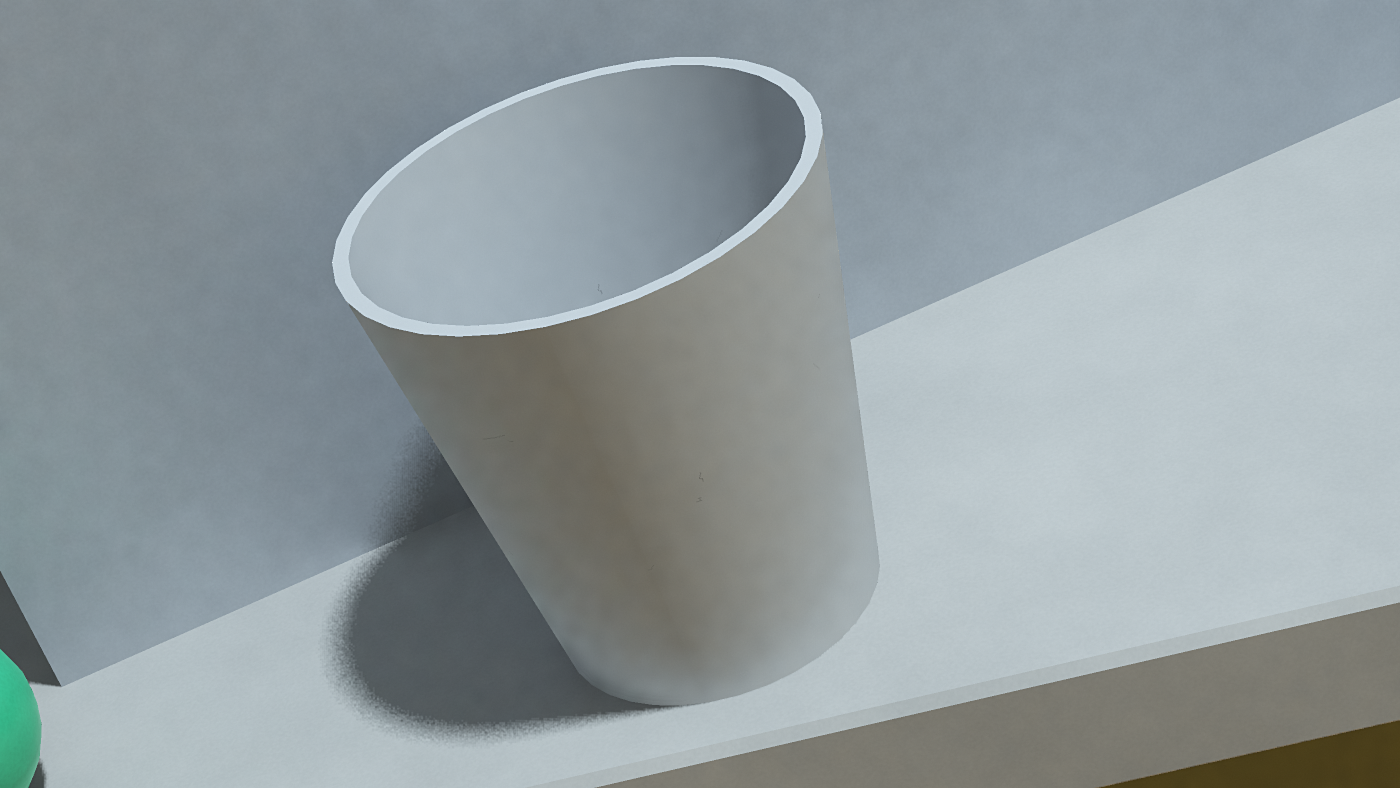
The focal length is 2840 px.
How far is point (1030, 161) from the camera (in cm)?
60.2
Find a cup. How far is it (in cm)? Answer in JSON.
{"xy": [653, 399], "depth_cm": 47.2}
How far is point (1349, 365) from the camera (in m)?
0.548
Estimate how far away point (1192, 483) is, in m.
0.532
